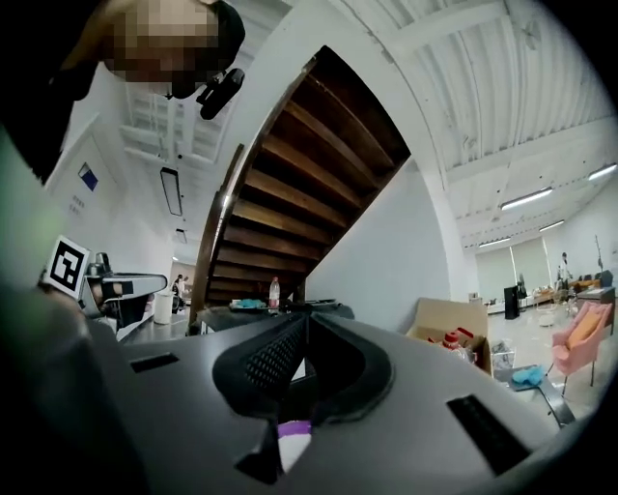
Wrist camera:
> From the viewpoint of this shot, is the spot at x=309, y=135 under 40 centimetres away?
No.
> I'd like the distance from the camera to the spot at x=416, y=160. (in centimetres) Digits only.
109.0
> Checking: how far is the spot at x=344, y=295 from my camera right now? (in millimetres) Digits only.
1545
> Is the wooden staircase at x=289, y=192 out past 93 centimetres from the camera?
Yes.
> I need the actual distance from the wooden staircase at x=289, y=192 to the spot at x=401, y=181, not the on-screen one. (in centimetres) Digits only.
114.8
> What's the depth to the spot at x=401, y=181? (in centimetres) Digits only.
130.2
